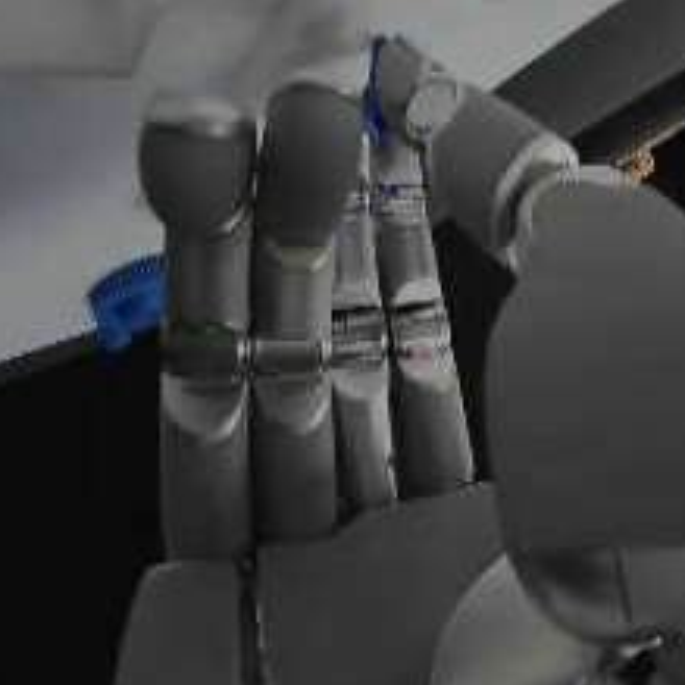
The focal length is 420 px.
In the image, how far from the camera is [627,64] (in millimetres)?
267

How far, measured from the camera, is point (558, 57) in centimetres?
21.2

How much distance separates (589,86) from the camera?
29.2 cm

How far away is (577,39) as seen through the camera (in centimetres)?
19.4

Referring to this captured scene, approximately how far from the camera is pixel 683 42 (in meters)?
0.255

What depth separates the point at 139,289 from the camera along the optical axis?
0.730 ft

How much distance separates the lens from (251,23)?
0.099m

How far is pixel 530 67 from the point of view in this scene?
0.211 meters

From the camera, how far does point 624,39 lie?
212 millimetres
